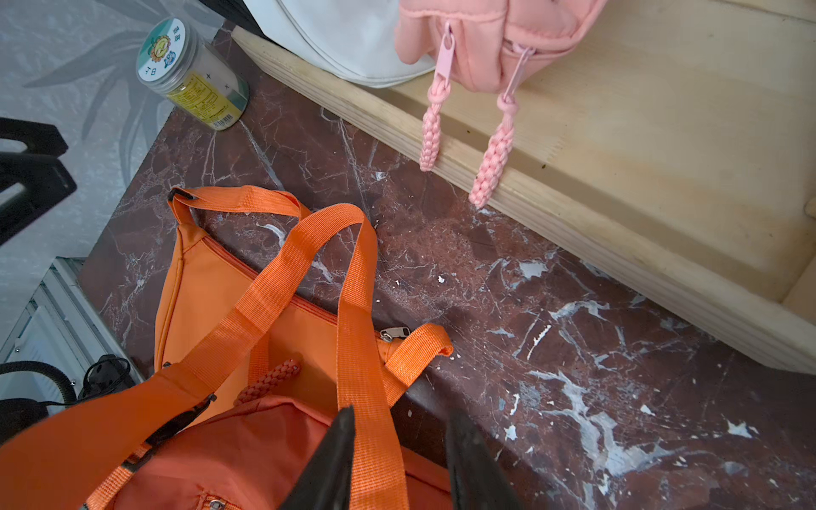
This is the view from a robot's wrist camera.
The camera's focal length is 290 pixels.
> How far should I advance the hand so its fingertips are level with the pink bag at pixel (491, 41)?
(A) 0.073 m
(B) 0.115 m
(B)
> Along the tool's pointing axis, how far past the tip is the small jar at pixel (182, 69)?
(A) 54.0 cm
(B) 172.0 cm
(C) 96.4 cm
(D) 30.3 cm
(D)
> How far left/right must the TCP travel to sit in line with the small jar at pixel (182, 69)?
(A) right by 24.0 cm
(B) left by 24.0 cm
(B)
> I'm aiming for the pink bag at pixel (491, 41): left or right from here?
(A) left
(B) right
(B)
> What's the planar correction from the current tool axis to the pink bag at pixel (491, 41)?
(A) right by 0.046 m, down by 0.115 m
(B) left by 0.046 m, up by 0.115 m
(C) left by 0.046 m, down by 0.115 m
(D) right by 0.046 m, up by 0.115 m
(D)
